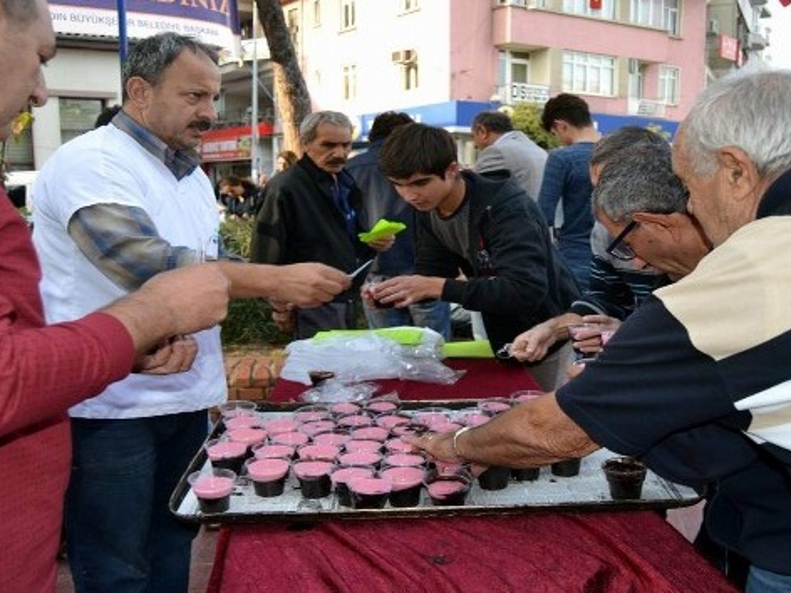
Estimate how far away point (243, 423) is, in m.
2.184
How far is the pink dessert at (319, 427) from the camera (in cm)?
219.6
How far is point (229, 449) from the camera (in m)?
1.893
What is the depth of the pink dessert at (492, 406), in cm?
229.8
